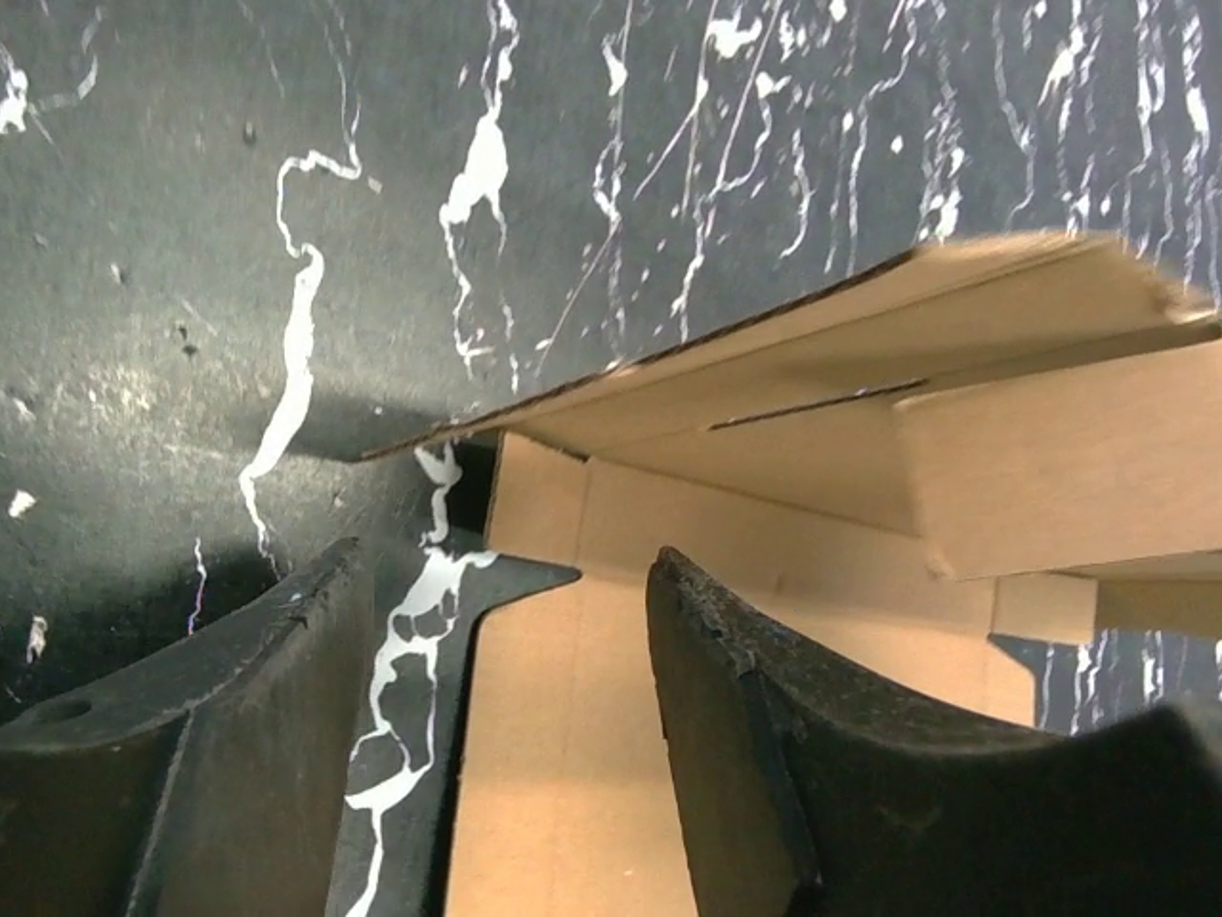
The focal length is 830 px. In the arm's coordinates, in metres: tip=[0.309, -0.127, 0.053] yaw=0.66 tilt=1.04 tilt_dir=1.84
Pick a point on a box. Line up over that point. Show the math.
Box: at (988, 447)
Going straight down, the gripper lands at: (410, 553)
Gap right in the image ≈ 0.031 m
Gap up in the image ≈ 0.019 m
Image right, in the arm's axes = (cos(yaw), sin(yaw)) = (cos(0.66), sin(0.66)) = (0.790, 0.613)
Image up, in the arm's axes = (-sin(yaw), cos(yaw)) = (-0.613, 0.790)
Move = gap right · image right + gap up · image up = 0.031 · (0.790, 0.613) + 0.019 · (-0.613, 0.790) = (0.013, 0.034) m
Goal = tip + move = (0.309, -0.127) + (0.013, 0.034) = (0.322, -0.093) m
Length of the move = √(0.013² + 0.034²) = 0.036 m
Lined up before moving (within 0.02 m)? 0.036 ≥ 0.02, so no
